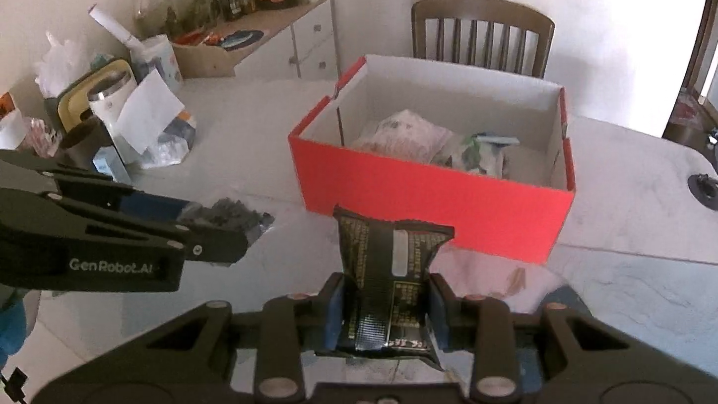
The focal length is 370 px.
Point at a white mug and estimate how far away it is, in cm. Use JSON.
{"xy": [112, 99], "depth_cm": 45.1}
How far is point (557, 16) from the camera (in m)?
1.00
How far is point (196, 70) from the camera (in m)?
0.72
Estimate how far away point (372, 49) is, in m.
1.26
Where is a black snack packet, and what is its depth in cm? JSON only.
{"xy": [390, 273], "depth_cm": 12.9}
